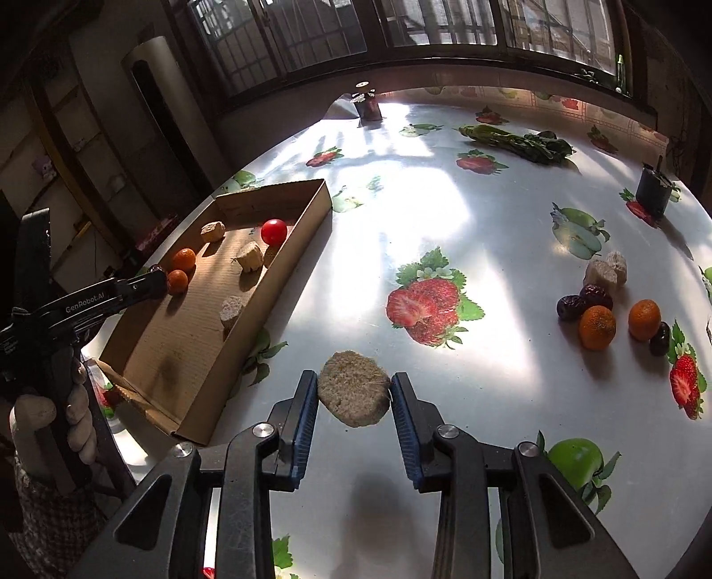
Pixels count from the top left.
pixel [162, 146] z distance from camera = 131.5 cm
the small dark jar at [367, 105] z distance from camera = 52.5 cm
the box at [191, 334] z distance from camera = 24.5 cm
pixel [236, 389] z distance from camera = 19.8 cm
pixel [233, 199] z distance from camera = 35.9 cm
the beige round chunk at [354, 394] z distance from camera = 11.2 cm
